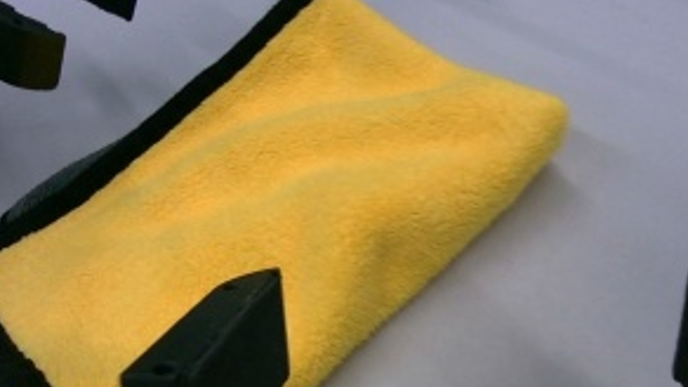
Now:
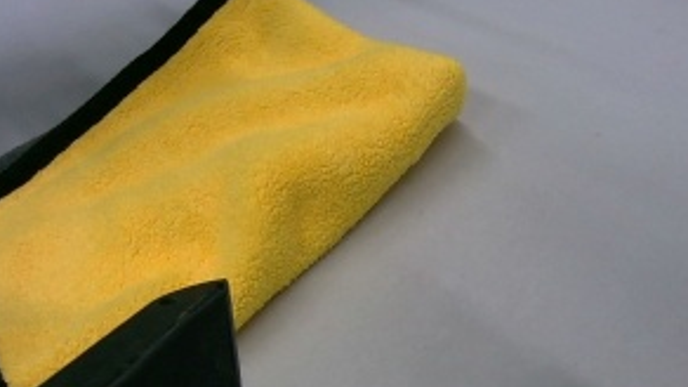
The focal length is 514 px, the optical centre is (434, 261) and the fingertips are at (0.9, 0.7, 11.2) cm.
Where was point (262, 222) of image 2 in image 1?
[347, 274]
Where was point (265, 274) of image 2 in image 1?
[346, 331]
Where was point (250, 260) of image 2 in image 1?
[333, 316]
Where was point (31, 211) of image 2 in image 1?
[91, 236]
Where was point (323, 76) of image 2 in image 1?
[410, 108]
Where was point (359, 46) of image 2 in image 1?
[444, 72]
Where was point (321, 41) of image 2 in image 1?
[401, 63]
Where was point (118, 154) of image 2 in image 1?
[182, 179]
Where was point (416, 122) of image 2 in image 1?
[515, 167]
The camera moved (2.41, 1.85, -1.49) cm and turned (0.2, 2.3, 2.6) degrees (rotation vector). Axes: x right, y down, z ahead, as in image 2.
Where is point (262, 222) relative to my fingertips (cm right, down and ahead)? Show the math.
Match in image 1: (347, 274)
Lens distortion: small
Without the rotation = (347, 274) rotated by (-0.2, -2.3, -2.6) degrees = (326, 280)
Disparity in x = 326 - 262 = 64 px
Pixels from centre = 326 - 434 = -108 px
Depth = (focal length * move right - pixels from centre * move ahead) / disparity = (514 * 2.41 - (-108) * (-1.49)) / 64 = (1238.74 - 160.92) / 64 = 1077.82 / 64 = 16.8 cm
Right of the camera = (x - centre x) * depth / focal length = (262 - 434) * 16.8 / 514 = -5.6 cm
Down from the camera = (y - centre y) * depth / focal length = (222 - 261) * 16.8 / 514 = -1.3 cm
Offset = (right, down, depth) - fingertips = (-5.6, -1.3, 16.8) - (0.9, 0.7, 11.2) = (-6.5, -2.0, 5.6) cm
Between the fingers? no
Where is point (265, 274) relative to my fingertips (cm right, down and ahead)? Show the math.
Match in image 1: (346, 331)
Lens distortion: small
Without the rotation = (346, 331) rotated by (-0.2, -2.3, -2.6) degrees = (328, 338)
Disparity in y = 338 - 274 = 64 px
Pixels from centre = 338 - 261 = 77 px
Depth = (focal length * move down - pixels from centre * move ahead) / disparity = (514 * 1.85 - 77 * (-1.49)) / 64 = (950.9 - (-114.73)) / 64 = 1065.63 / 64 = 16.7 cm
Right of the camera = (x - centre x) * depth / focal length = (265 - 434) * 16.7 / 514 = -5.5 cm
Down from the camera = (y - centre y) * depth / focal length = (274 - 261) * 16.7 / 514 = 0.4 cm
Offset = (right, down, depth) - fingertips = (-5.5, 0.4, 16.7) - (0.9, 0.7, 11.2) = (-6.4, -0.3, 5.5) cm
Between the fingers? no
